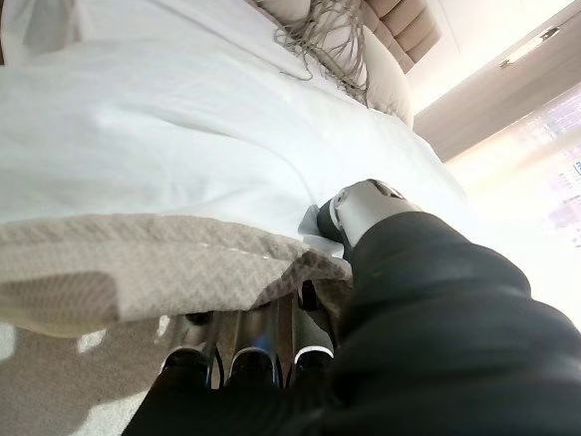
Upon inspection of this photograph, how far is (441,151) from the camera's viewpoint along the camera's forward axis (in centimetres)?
227.9

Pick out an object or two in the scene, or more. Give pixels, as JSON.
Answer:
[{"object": "fringed throw", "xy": [337, 32]}]

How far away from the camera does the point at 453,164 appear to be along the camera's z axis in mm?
2289

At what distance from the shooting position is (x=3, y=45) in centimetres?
33.3

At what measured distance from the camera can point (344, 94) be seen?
0.968m

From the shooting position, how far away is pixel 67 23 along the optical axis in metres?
0.305
